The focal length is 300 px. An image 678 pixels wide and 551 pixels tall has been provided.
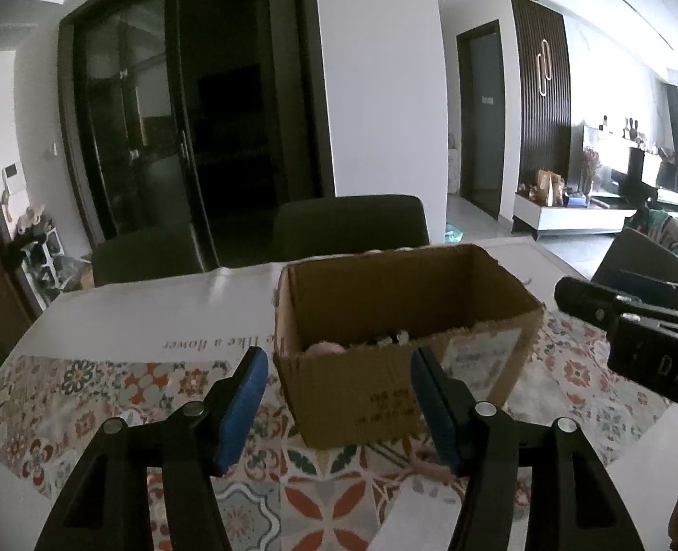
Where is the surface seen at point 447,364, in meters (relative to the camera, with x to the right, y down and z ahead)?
(0.088, 0.072, 0.221)

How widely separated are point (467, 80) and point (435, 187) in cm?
243.9

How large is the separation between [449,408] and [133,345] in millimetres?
556

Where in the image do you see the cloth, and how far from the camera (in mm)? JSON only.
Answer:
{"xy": [102, 392], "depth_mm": 337}

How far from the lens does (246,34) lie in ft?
3.591

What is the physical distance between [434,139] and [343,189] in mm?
531

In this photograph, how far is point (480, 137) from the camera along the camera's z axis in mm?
2833

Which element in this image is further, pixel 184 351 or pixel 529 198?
pixel 529 198

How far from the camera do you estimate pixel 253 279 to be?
610 mm

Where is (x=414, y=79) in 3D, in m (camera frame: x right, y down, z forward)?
(0.363, -0.938, 1.151)

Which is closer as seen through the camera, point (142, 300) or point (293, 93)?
point (142, 300)

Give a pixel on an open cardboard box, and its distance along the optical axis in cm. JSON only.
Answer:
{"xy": [390, 382], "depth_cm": 22.3}

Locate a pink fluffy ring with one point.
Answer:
(325, 348)

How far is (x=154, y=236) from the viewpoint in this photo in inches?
25.90

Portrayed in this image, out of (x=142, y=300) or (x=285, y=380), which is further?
(x=142, y=300)

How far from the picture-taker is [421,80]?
1154mm

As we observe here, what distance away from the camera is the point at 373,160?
53.06 inches

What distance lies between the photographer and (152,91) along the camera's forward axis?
44.10 inches

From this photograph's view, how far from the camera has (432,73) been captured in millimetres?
1136

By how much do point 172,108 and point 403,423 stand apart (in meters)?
1.664
